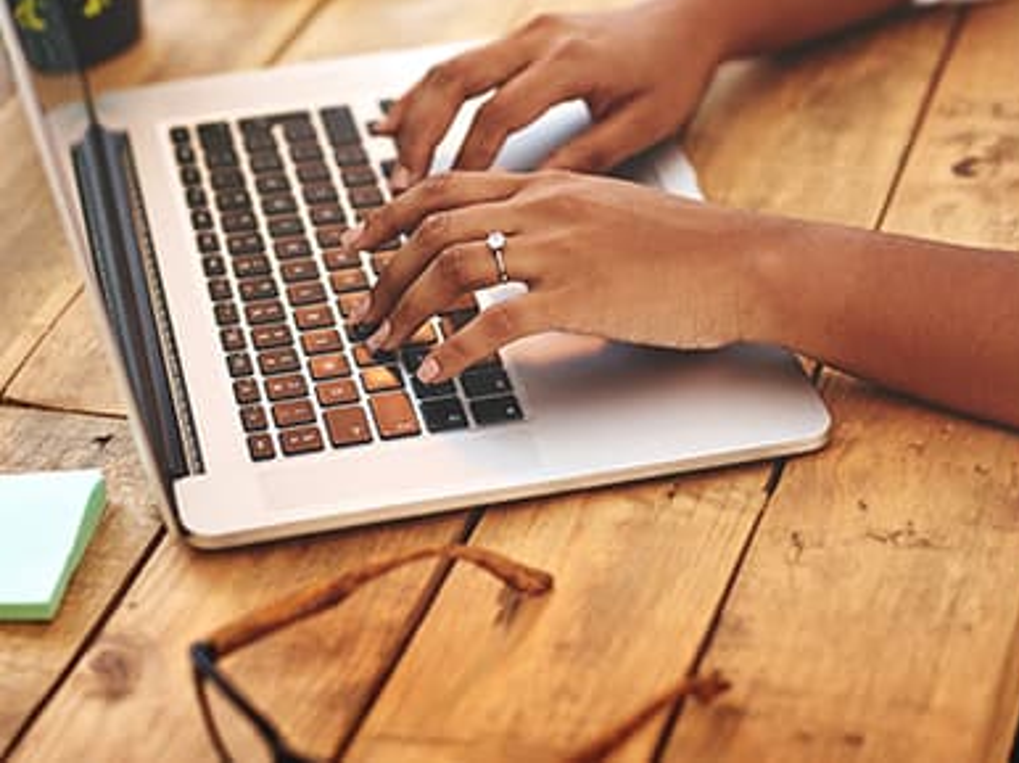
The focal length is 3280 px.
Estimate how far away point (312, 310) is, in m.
1.374
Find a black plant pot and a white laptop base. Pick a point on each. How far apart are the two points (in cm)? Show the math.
Black plant pot: pixel (88, 30), depth ≈ 158.4 cm
White laptop base: pixel (545, 370), depth ≈ 133.9 cm
Difference in the image plane ≈ 26.9 cm
Depth difference = 158.4 − 133.9 = 24.5 cm
Distance = √(difference in the image plane² + depth difference²) = √(26.9² + 24.5²) = 36.4 cm
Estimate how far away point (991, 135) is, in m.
1.521
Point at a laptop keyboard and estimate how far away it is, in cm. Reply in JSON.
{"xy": [312, 291], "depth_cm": 138.6}
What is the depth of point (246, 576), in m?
1.256
